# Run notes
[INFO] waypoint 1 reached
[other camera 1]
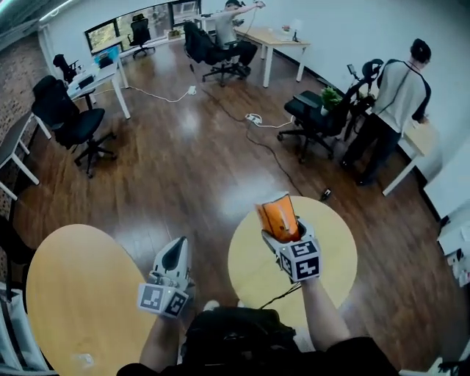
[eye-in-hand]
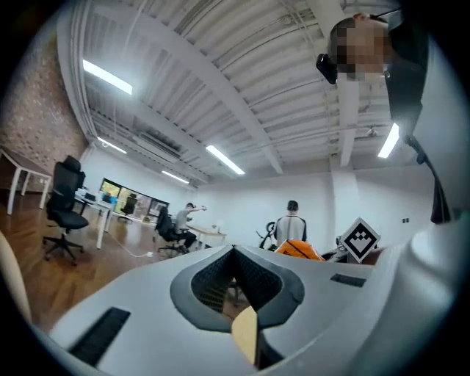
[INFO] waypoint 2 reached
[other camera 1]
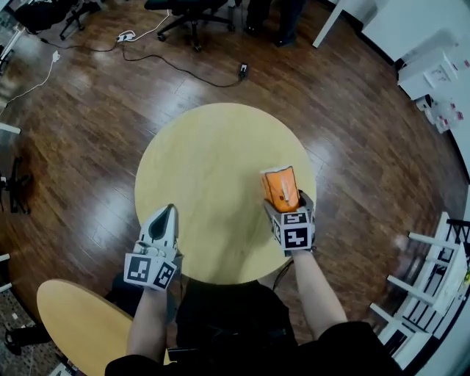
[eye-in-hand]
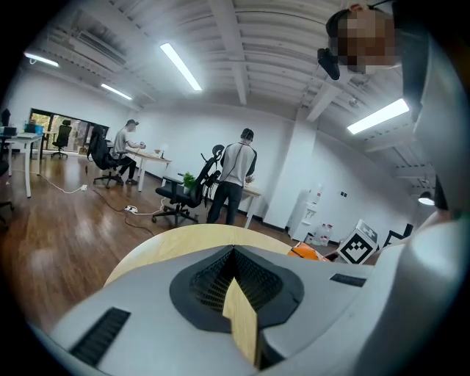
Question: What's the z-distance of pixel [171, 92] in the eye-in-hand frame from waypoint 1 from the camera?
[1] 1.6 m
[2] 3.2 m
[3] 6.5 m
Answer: 1

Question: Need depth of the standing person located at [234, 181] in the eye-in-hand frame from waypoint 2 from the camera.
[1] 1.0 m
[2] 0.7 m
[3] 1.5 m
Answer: 3

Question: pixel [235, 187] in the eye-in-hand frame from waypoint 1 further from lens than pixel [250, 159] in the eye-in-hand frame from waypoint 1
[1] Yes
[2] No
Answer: 1

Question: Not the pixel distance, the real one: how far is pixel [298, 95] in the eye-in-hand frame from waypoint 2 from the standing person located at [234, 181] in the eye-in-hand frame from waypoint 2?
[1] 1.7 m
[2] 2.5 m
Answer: 2

